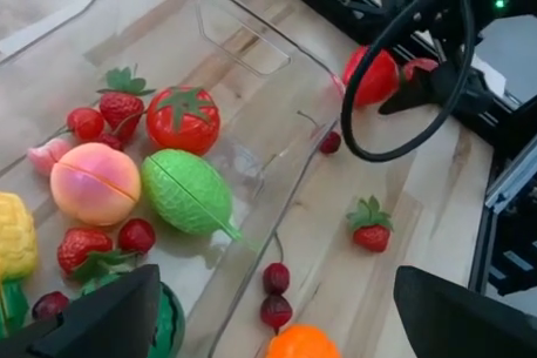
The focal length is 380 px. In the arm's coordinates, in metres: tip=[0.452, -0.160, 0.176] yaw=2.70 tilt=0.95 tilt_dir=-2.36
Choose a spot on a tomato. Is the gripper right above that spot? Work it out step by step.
Tomato: at (182, 119)
Going straight down, the gripper lands at: (174, 347)
Gap right in the picture ≈ -0.010 m (as if seen from straight overhead; perspective puts the point's pixel right of the landing spot)
Gap up in the picture ≈ 0.151 m
Picture right, in the arm's axes = (cos(yaw), sin(yaw)) = (cos(2.70), sin(2.70)) = (-0.904, 0.427)
Picture up, in the arm's axes = (-sin(yaw), cos(yaw)) = (-0.427, -0.904)
Move = gap right × picture right + gap up × picture up = -0.010 × (-0.904, 0.427) + 0.151 × (-0.427, -0.904) = (-0.055, -0.141) m
New position = tip + move = (0.452, -0.160) + (-0.055, -0.141) = (0.397, -0.301) m
Distance to move = √((-0.055)² + (-0.141)²) = 0.151 m
Lined up (within 0.02 m)? 0.151 ≥ 0.02, so no
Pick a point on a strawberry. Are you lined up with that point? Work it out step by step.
Strawberry: at (371, 225)
Going straight down, the gripper lands at: (174, 347)
Gap right in the picture ≈ 0.162 m
Gap up in the picture ≈ 0.113 m
Picture right, in the arm's axes = (cos(yaw), sin(yaw)) = (cos(2.70), sin(2.70)) = (-0.904, 0.427)
Picture up, in the arm's axes = (-sin(yaw), cos(yaw)) = (-0.427, -0.904)
Move = gap right × picture right + gap up × picture up = 0.162 × (-0.904, 0.427) + 0.113 × (-0.427, -0.904) = (-0.195, -0.033) m
New position = tip + move = (0.452, -0.160) + (-0.195, -0.033) = (0.257, -0.193) m
Distance to move = √((-0.195)² + (-0.033)²) = 0.198 m
Lined up (within 0.02 m)? 0.198 ≥ 0.02, so no
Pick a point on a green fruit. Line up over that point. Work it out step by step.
Green fruit: at (189, 190)
Going straight down, the gripper lands at: (174, 347)
Gap right in the picture ≈ 0.002 m
Gap up in the picture ≈ 0.097 m
Picture right, in the arm's axes = (cos(yaw), sin(yaw)) = (cos(2.70), sin(2.70)) = (-0.904, 0.427)
Picture up, in the arm's axes = (-sin(yaw), cos(yaw)) = (-0.427, -0.904)
Move = gap right × picture right + gap up × picture up = 0.002 × (-0.904, 0.427) + 0.097 × (-0.427, -0.904) = (-0.043, -0.087) m
New position = tip + move = (0.452, -0.160) + (-0.043, -0.087) = (0.409, -0.247) m
Distance to move = √((-0.043)² + (-0.087)²) = 0.097 m
Lined up before the move (within 0.02 m)? 0.097 ≥ 0.02, so no
